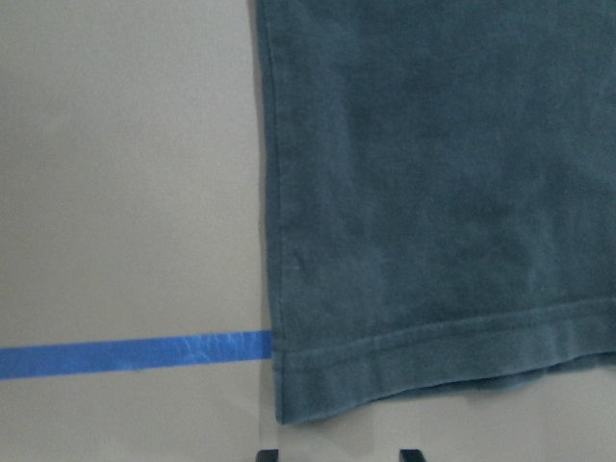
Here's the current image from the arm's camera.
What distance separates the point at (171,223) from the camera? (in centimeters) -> around 15.4 centimeters
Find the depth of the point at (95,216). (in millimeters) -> around 149 millimeters
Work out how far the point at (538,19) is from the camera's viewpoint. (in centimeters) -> around 18.3 centimeters
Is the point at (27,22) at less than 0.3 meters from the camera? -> yep
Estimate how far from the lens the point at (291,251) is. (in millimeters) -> around 157 millimeters
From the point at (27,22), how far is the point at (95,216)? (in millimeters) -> around 67 millimeters
